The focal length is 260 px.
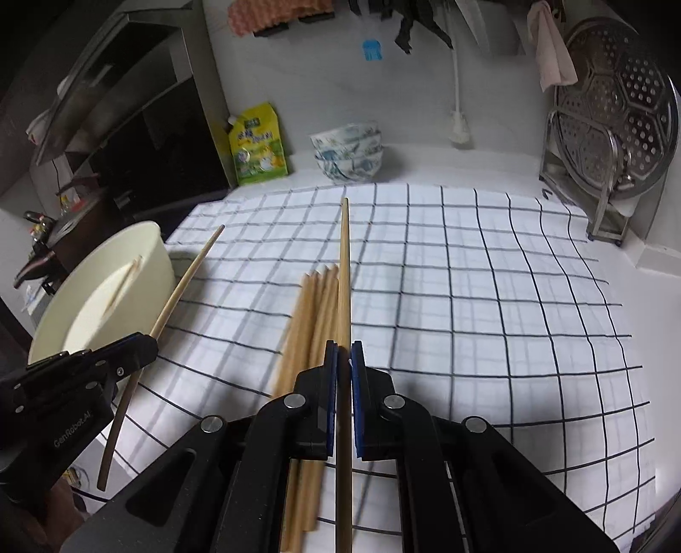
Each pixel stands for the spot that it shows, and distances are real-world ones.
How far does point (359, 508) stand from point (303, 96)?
0.596 m

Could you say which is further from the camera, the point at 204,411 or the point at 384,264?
the point at 384,264

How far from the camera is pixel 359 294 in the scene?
9.51 inches

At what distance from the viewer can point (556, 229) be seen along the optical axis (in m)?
0.254

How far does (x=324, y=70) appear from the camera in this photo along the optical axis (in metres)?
0.361

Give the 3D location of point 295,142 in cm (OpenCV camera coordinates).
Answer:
(-9.8, -31.1, 48.4)

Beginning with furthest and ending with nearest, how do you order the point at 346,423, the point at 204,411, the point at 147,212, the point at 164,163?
the point at 147,212 > the point at 164,163 > the point at 204,411 > the point at 346,423

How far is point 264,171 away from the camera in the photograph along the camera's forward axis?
0.503m

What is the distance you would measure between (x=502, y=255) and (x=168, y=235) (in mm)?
562

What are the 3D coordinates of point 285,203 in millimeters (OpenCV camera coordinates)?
(-88, -134, 386)

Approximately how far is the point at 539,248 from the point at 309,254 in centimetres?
27.9

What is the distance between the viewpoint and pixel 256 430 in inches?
2.51

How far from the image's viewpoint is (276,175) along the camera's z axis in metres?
0.508

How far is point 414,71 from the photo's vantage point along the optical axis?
0.329m

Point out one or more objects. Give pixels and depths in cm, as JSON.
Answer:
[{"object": "bowl", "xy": [158, 251], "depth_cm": 23.6}]

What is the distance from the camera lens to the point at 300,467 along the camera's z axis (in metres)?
0.139

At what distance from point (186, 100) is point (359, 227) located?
1.519ft

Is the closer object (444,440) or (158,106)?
(444,440)
